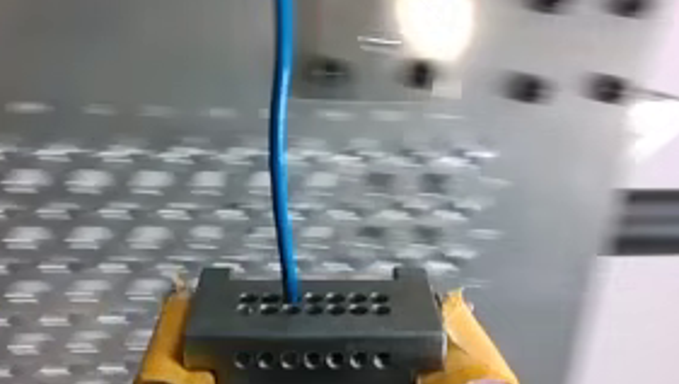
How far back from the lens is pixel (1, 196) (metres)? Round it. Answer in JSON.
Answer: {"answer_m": 0.23}
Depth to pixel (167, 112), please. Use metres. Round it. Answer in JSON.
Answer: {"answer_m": 0.24}
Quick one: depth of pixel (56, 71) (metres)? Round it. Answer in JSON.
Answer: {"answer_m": 0.23}
